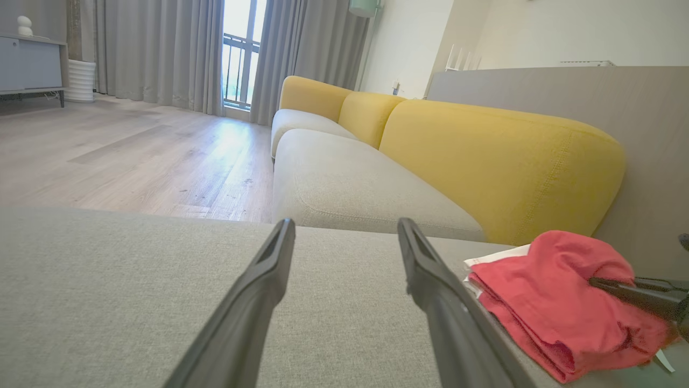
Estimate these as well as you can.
What is the distance between the camera and the spot at pixel (367, 189)? In m, please. A rough figure will do. Just the number.
Answer: 0.70
Not the pixel distance, the real one: how far is the spot at pixel (377, 183) from the spot at pixel (536, 273)? In m, please. A rough figure will do. Just the number.
Answer: 0.51
Tell me the distance between the camera and the spot at pixel (377, 183). In m, please. A rough figure will do. Just the number.
Answer: 0.76
checking depth order, the spot at pixel (389, 180) or the spot at pixel (413, 262) nearer the camera?
Answer: spot at pixel (413, 262)
Range to the spot at pixel (378, 200)? In m, please. A rough figure will do. Just the number.
Answer: 0.67
The spot at pixel (536, 273) vs the spot at pixel (405, 82): is the first one nearer the camera?
Answer: Yes
